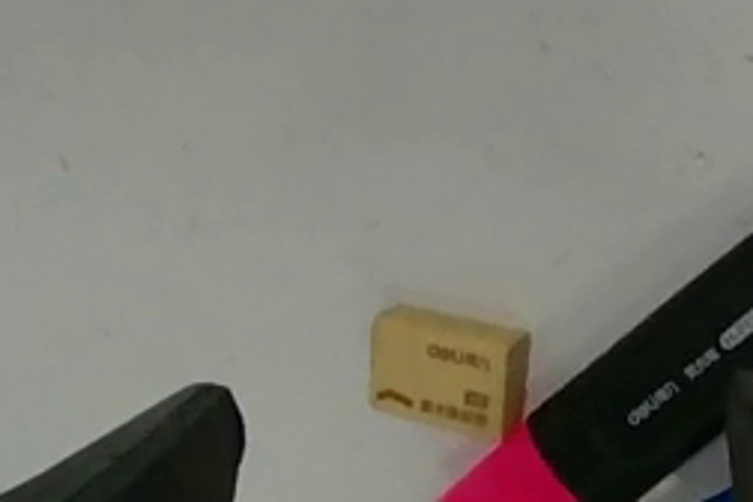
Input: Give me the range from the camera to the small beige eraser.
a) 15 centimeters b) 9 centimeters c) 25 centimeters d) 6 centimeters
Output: c)
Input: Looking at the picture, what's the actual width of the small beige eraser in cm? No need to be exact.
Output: 2 centimeters
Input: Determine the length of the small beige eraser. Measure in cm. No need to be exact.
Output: 3 centimeters
